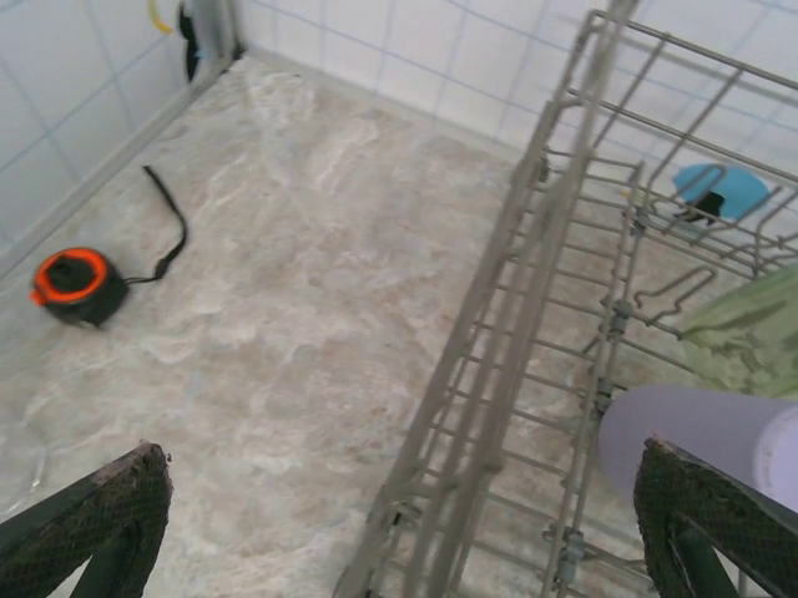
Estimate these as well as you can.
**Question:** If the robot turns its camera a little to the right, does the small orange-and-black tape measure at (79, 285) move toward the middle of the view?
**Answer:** No.

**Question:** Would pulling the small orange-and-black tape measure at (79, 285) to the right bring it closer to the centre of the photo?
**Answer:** Yes.

